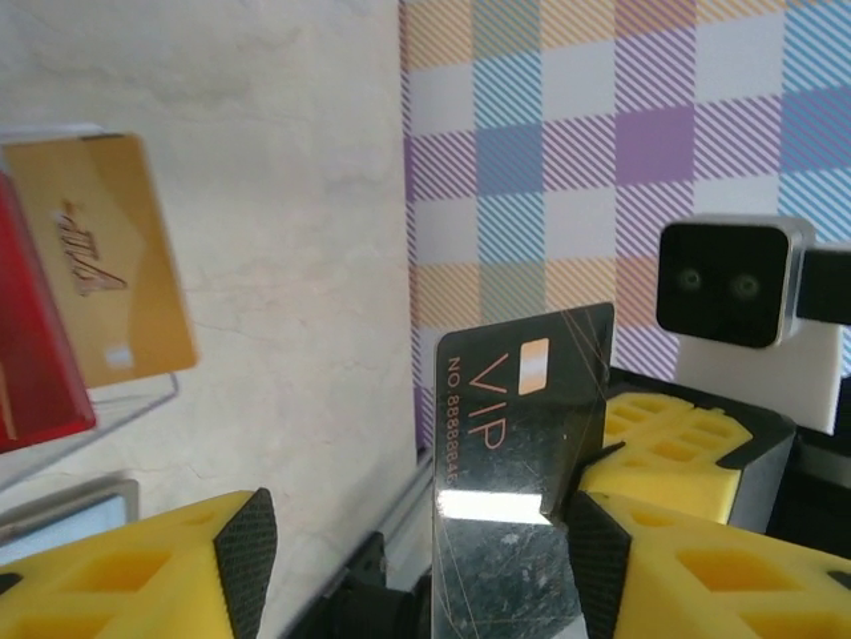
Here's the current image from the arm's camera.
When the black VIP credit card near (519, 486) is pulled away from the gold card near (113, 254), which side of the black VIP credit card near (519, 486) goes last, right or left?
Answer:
Left.
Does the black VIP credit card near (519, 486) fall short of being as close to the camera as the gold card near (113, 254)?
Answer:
No.
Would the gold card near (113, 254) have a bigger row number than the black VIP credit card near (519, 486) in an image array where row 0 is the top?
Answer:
No.
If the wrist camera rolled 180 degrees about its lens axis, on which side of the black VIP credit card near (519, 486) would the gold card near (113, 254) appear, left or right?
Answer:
Right.
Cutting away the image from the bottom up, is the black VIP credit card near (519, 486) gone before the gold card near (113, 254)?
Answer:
Yes.
